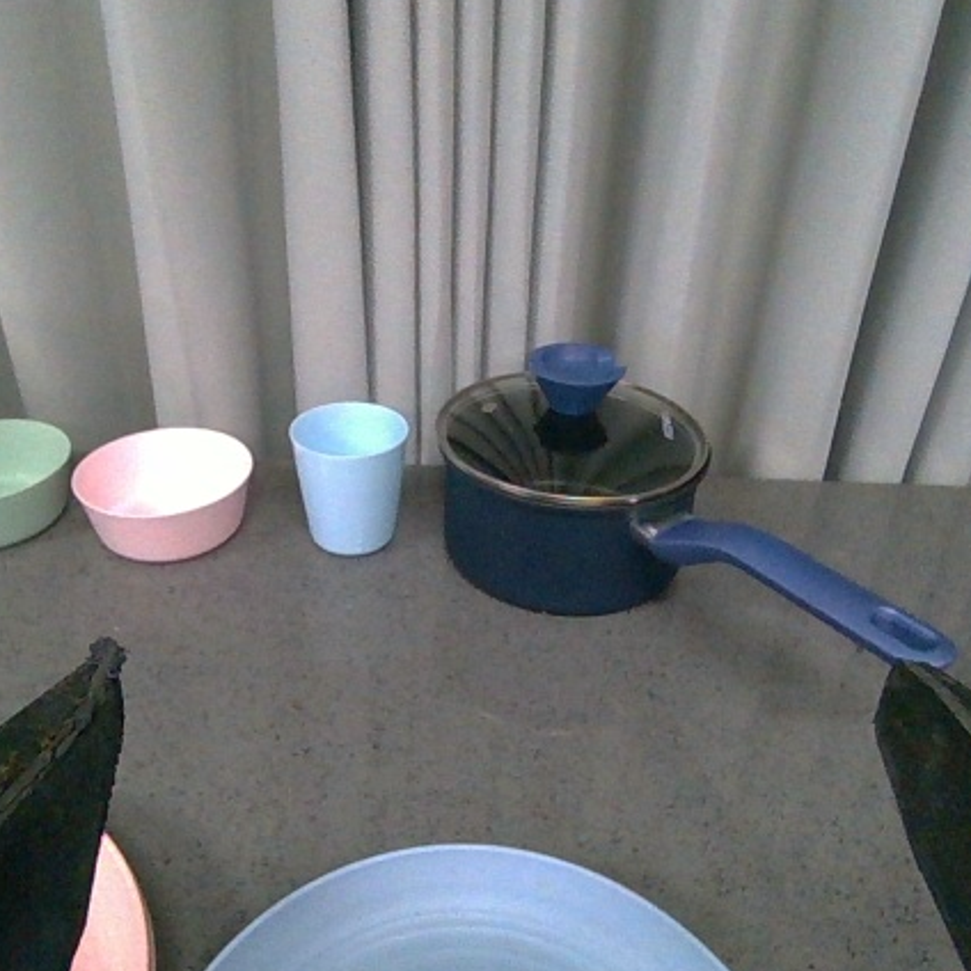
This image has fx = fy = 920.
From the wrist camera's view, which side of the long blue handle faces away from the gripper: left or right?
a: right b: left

a

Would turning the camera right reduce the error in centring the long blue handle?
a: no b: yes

b

